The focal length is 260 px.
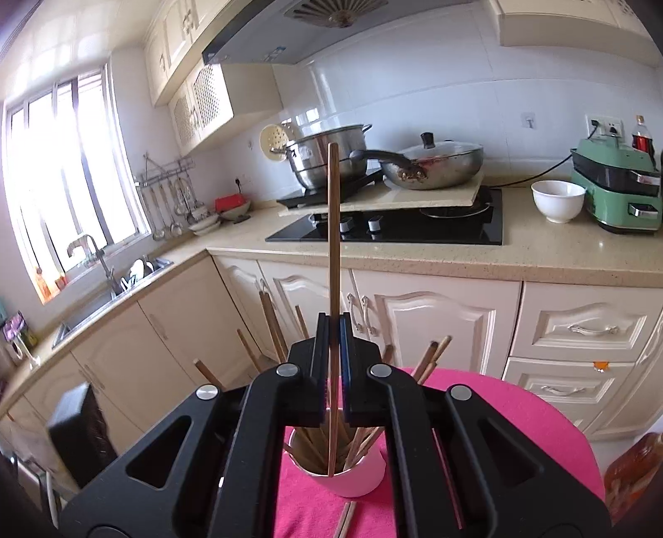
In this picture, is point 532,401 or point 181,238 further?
point 181,238

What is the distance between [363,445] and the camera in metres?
0.176

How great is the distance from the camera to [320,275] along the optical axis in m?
0.729

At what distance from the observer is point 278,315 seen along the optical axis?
3.377 feet

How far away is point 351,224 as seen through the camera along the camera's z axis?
733mm

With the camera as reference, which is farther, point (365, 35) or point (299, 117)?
point (299, 117)

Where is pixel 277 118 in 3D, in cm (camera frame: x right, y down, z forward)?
(-29.7, -82.2, 121.4)

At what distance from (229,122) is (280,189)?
1.792 feet

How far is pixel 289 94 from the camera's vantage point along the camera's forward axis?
3.572 feet

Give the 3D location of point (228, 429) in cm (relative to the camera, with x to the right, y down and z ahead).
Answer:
(-3.2, 5.1, 6.5)

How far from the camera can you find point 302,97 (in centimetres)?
106.7

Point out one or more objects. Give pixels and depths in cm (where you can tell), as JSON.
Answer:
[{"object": "counter", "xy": [416, 257], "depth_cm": 51.5}, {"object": "cup", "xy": [357, 474], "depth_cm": 17.7}, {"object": "green appliance", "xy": [616, 190]}, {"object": "single chopstick", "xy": [332, 232]}, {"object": "wok", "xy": [432, 166], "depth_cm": 54.9}, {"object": "steel pot", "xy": [324, 161]}]

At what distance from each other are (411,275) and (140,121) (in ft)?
5.996

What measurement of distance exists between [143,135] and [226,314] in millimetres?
1295

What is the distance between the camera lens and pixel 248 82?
37.98 inches

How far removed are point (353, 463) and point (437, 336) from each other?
48.1 centimetres

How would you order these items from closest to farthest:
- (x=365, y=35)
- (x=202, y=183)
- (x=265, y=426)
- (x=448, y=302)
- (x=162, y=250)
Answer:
(x=265, y=426)
(x=448, y=302)
(x=365, y=35)
(x=162, y=250)
(x=202, y=183)

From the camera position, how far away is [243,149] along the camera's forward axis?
149.4cm
